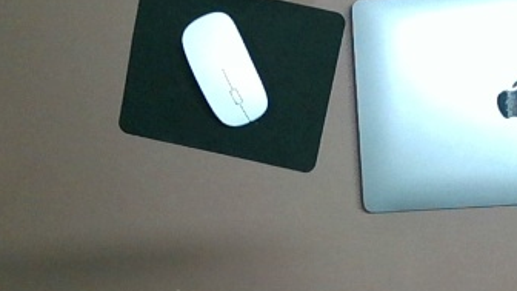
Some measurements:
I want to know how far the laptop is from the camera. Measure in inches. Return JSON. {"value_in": 23.2}
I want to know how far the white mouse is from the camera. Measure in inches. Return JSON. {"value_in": 22.6}
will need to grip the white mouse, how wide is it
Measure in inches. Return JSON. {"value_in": 2.2}
